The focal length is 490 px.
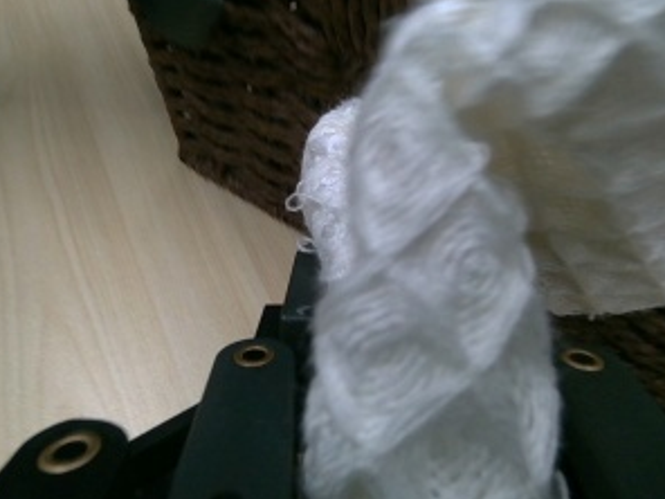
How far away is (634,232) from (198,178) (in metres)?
0.20

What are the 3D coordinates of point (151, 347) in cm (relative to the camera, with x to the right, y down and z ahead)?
(-6.6, 3.6, 18.1)

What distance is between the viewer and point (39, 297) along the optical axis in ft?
0.64

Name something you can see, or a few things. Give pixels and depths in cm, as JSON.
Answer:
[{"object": "cloth", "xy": [495, 232], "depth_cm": 6.0}, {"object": "dark woven wall", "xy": [237, 97], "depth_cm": 17.2}]

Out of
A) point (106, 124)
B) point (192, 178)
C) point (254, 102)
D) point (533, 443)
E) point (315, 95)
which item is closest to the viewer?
point (533, 443)

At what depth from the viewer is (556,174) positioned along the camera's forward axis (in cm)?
6.2

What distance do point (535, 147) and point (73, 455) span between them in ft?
0.23

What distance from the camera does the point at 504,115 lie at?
0.196ft

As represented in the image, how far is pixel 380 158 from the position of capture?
6.6 centimetres

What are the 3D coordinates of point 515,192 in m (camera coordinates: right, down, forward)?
(0.025, -0.008, 0.065)

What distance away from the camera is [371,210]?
6.5 centimetres

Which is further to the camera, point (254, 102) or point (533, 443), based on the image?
point (254, 102)

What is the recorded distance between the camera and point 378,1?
10.0cm

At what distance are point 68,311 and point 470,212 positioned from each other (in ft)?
0.58

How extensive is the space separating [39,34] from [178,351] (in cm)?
24.8

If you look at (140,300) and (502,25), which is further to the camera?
(140,300)

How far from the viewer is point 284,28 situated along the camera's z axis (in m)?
0.13

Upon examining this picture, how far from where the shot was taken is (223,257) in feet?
0.67
